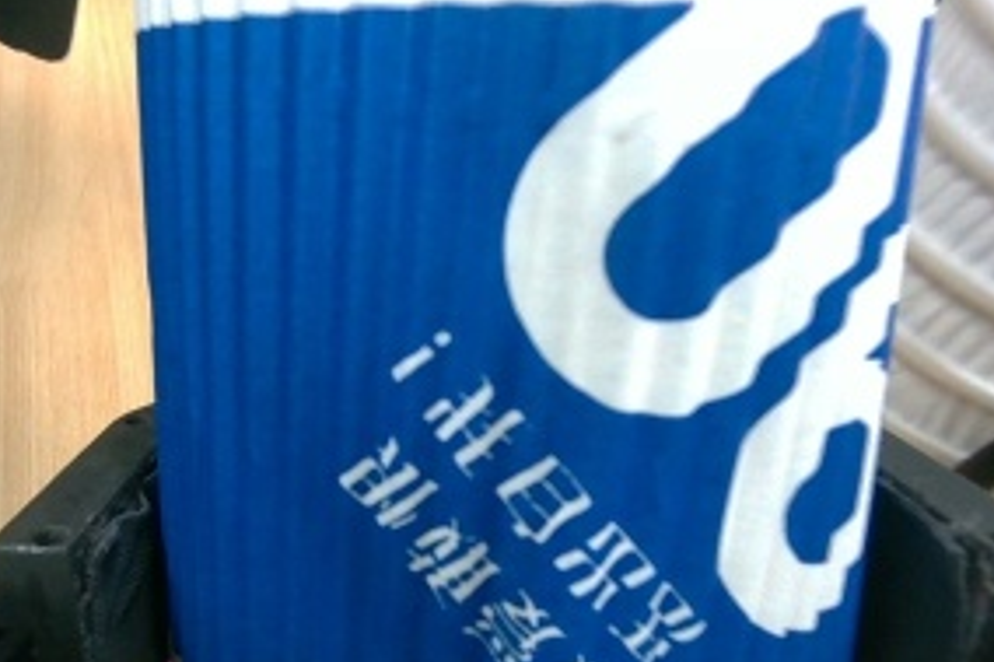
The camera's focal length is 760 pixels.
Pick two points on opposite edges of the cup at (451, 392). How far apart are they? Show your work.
Physical span ≈ 5.7 cm
Opposite edges: (159, 392), (883, 392)
Span in pixels = 883 - 159 = 724 px
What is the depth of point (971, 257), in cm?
10.9
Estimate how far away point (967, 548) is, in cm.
6.6
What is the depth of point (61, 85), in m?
0.353
